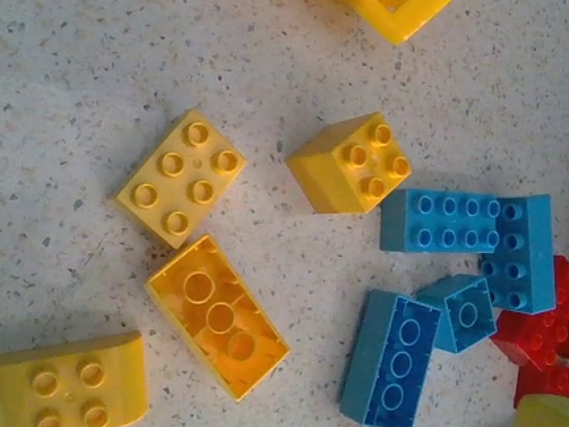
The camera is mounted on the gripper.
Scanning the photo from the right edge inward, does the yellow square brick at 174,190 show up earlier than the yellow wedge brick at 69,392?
yes

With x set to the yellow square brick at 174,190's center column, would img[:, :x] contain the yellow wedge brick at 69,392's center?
yes

